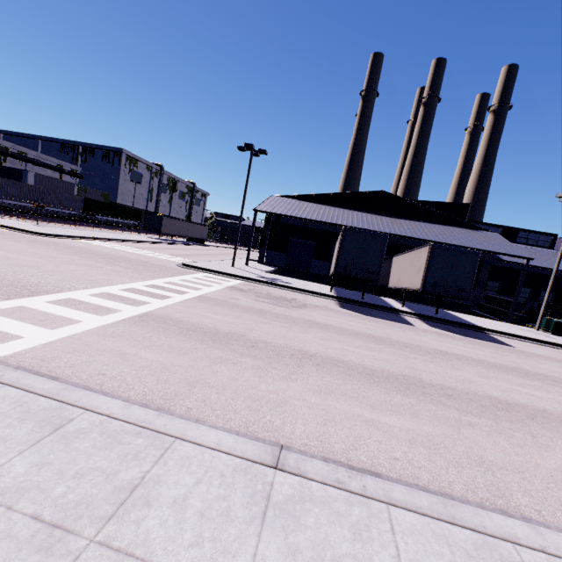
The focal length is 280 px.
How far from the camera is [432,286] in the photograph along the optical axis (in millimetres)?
15797

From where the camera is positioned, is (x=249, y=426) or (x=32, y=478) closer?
(x=32, y=478)

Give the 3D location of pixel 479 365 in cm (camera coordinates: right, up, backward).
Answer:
(696, -298, -988)

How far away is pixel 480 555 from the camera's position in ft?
8.81

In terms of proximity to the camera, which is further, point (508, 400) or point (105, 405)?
point (508, 400)

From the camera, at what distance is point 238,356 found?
6.75 metres

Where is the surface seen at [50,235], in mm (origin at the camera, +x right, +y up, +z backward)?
(-18431, 3616, -22469)

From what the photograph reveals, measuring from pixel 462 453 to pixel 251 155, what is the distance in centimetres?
2325

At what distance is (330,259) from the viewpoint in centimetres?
3186

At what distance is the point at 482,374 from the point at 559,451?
3.89 m

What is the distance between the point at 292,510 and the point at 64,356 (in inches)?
194

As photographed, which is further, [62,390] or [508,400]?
[508,400]

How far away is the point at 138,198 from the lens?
2552 inches

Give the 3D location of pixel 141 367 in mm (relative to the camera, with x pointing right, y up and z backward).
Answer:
(-2684, -1668, -5418)

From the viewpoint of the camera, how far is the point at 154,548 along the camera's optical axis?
2.22 meters

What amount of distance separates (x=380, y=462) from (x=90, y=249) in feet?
72.9

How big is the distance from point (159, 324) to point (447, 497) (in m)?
7.18

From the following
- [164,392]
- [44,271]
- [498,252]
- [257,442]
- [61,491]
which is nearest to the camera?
[61,491]

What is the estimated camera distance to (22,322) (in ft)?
20.8

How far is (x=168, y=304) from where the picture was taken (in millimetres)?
10047

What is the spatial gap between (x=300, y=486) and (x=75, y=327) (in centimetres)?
627

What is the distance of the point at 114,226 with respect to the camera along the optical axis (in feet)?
185

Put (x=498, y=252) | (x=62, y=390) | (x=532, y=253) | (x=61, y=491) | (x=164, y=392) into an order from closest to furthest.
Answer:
1. (x=61, y=491)
2. (x=62, y=390)
3. (x=164, y=392)
4. (x=498, y=252)
5. (x=532, y=253)
